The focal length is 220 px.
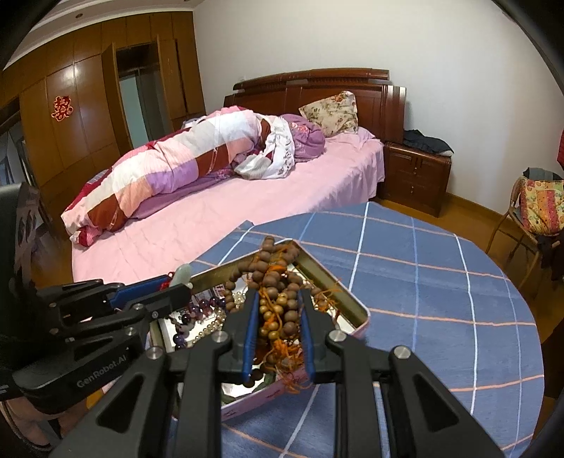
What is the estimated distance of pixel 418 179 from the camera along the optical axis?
1268 mm

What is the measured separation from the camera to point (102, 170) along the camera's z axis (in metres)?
1.833

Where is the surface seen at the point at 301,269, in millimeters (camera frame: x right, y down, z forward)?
(35, 38, 284)

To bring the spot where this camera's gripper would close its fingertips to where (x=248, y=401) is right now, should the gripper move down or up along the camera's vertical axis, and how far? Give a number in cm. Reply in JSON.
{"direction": "down", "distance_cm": 8.9}

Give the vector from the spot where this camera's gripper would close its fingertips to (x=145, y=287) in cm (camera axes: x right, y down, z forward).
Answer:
(-10.1, 0.0, 1.4)

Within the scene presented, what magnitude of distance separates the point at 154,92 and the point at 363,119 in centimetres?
269.6

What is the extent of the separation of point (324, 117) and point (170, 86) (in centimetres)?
214.7

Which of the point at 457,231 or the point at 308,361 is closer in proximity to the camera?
the point at 308,361

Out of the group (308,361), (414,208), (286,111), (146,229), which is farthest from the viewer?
(286,111)

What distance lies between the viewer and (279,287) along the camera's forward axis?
122 mm

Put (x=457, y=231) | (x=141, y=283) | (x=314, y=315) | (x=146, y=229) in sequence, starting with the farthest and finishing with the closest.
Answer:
(x=457, y=231) → (x=146, y=229) → (x=141, y=283) → (x=314, y=315)

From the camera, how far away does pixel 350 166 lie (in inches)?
40.31

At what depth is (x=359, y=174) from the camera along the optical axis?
103.3 cm

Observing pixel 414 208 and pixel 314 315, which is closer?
pixel 314 315

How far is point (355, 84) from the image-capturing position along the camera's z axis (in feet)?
4.355

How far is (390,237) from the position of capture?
1.018 ft

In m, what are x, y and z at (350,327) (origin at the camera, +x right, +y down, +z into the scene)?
(0.080, 0.092, 0.207)

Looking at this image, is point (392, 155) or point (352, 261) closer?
point (352, 261)

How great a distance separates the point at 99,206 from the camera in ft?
2.147

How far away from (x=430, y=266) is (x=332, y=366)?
0.277m

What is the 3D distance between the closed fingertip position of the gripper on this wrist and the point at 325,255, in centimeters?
18.7

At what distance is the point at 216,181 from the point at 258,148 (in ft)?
0.896

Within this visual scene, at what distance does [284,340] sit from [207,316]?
0.163 meters

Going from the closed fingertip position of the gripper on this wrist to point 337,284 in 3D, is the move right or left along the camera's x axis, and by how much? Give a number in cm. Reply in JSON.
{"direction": "right", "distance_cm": 6.3}

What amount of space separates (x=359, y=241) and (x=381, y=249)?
3.6cm

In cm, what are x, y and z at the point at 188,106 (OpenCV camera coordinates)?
(-121.7, -189.1, 244.2)

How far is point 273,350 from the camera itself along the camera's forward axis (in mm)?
103
